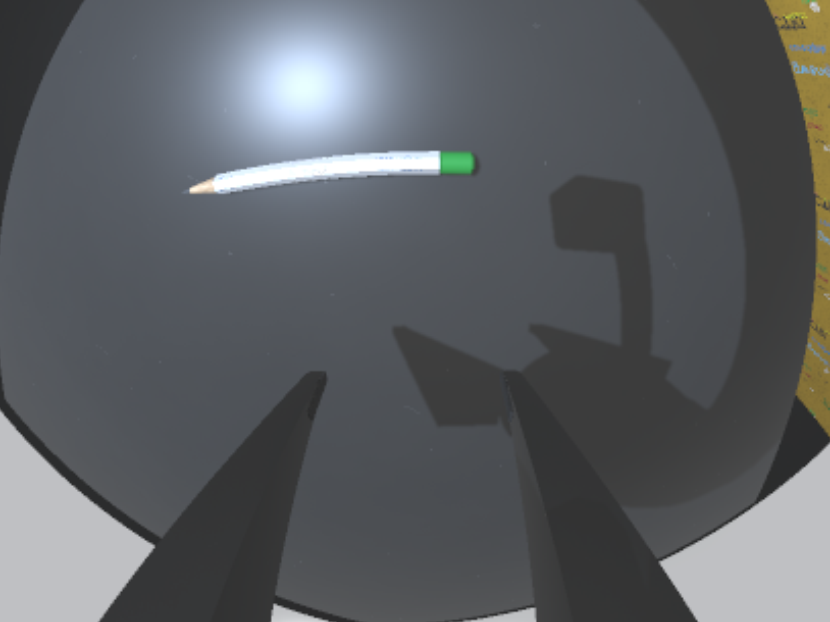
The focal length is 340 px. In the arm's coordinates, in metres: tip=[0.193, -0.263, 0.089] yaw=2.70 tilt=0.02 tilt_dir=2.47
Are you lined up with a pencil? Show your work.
Pencil: at (339, 168)
Going straight down, the gripper lands at: (416, 293)
Gap right in the image ≈ -0.027 m
Gap up in the image ≈ 0.060 m
Image right, in the arm's axes = (cos(yaw), sin(yaw)) = (cos(2.70), sin(2.70)) = (-0.904, 0.427)
Image up, in the arm's axes = (-sin(yaw), cos(yaw)) = (-0.427, -0.904)
Move = gap right × image right + gap up × image up = -0.027 × (-0.904, 0.427) + 0.060 × (-0.427, -0.904) = (-0.001, -0.066) m
Goal = tip + move = (0.193, -0.263) + (-0.001, -0.066) = (0.192, -0.329) m
Distance to move = √((-0.001)² + (-0.066)²) = 0.066 m
Lined up (within 0.02 m)? 0.066 ≥ 0.02, so no
